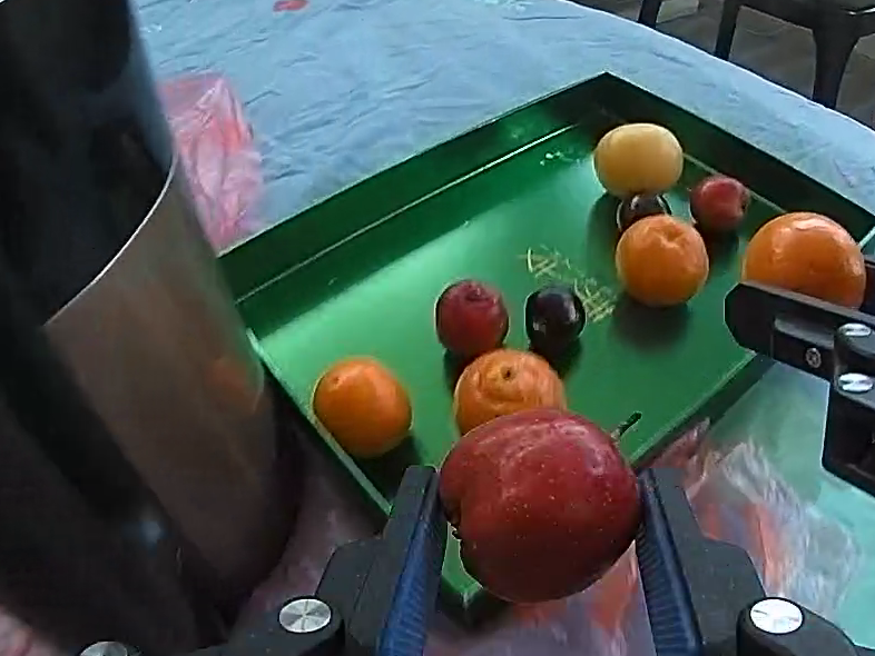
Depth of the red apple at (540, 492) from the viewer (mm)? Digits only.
103

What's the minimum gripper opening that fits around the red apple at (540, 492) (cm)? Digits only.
3.1

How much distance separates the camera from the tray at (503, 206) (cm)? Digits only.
39.8

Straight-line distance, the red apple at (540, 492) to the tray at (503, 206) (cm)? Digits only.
30.9

